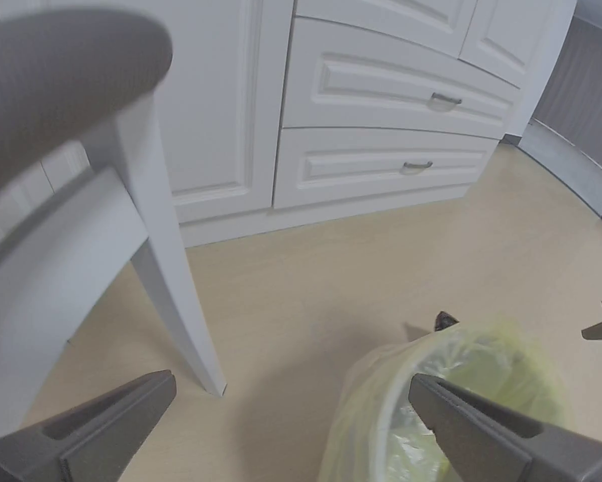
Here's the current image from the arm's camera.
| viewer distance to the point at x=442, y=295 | 57.2 cm |
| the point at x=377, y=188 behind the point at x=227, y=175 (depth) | 20.3 cm |
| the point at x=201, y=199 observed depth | 47.2 cm |
